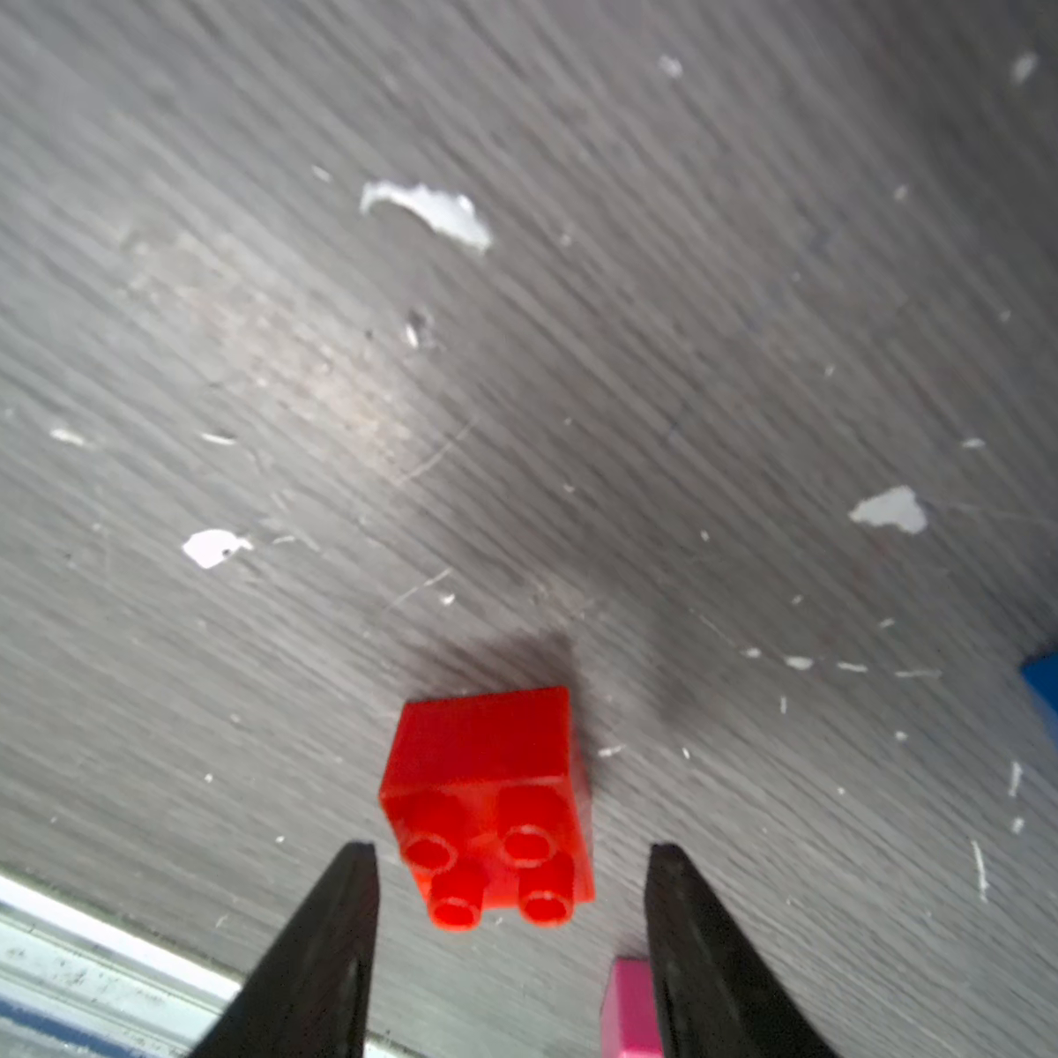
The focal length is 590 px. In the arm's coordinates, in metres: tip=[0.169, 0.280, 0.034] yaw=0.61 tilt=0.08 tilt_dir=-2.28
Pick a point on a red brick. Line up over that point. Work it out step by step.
Red brick: at (489, 770)
Spot straight below the gripper: (538, 862)
Error right in the image ≈ -0.009 m
Error up in the image ≈ 0.014 m
Image right, in the arm's axes = (cos(yaw), sin(yaw)) = (cos(0.61), sin(0.61)) = (0.820, 0.573)
Image up, in the arm's axes = (-sin(yaw), cos(yaw)) = (-0.573, 0.820)
Move = error right · image right + error up · image up = -0.009 · (0.820, 0.573) + 0.014 · (-0.573, 0.820) = (-0.015, 0.006) m
New position = tip + move = (0.169, 0.280) + (-0.015, 0.006) = (0.154, 0.286) m
Distance to move = √((-0.015)² + 0.006²) = 0.016 m
Lined up before the move (within 0.02 m)? 0.016 < 0.02, so yes
